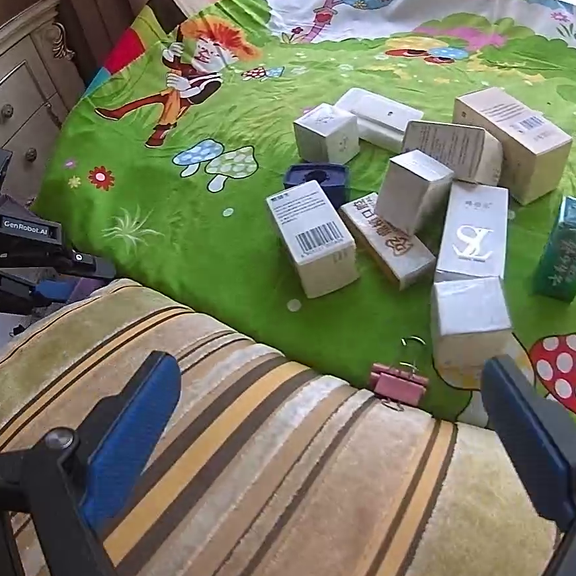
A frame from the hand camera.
Question: Rotate the picture 90 degrees anticlockwise: which edge, top or bottom, is the green cartoon cloth near (139, 147) now closer to?
Answer: bottom

Question: Of the left or right border of the picture, which does the pink binder clip sit nearer to?
Answer: right

